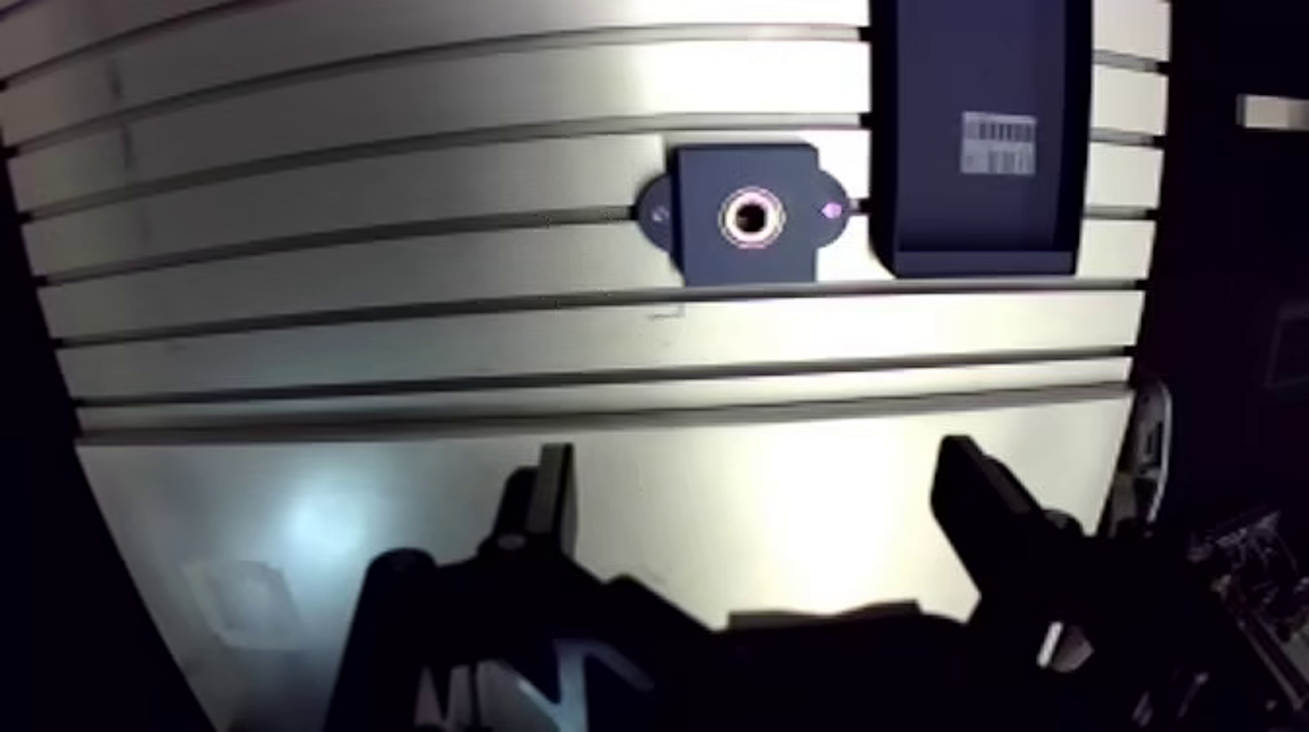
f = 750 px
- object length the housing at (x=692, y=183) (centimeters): 13
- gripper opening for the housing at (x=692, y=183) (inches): 3
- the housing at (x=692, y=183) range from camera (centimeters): 38
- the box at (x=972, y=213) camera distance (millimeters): 401
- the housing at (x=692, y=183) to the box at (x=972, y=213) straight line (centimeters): 17
